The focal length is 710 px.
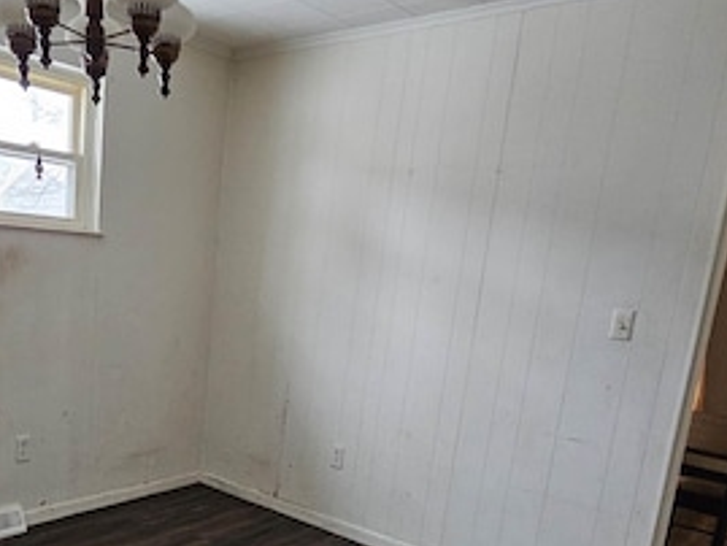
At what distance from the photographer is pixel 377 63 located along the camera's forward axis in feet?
12.8

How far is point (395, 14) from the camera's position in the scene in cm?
372

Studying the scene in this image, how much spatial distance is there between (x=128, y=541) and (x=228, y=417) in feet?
3.80

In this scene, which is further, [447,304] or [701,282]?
[447,304]

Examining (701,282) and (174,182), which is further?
(174,182)

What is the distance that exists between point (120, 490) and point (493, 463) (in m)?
2.05

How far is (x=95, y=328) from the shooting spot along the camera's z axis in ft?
11.8

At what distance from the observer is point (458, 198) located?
11.8 feet

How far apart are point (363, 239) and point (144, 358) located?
138 centimetres

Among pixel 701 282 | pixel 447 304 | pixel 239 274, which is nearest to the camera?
pixel 701 282

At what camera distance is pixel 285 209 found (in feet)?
13.6

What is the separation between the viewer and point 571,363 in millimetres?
3236

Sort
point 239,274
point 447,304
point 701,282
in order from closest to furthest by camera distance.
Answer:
point 701,282 < point 447,304 < point 239,274

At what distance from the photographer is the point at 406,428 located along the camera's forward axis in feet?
11.9

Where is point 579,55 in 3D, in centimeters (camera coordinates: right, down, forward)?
(81, -84, 336)

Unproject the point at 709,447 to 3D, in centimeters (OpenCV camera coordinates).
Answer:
(144, 79, 336)

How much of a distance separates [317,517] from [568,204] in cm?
201

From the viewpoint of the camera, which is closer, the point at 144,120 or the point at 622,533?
the point at 622,533

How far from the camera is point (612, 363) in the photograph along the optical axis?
10.3 ft

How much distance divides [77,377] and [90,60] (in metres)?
2.15

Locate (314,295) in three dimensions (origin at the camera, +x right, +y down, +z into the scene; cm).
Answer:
(-30, 14, 401)

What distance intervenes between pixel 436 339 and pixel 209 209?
1.63m

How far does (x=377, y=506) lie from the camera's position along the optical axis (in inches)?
145
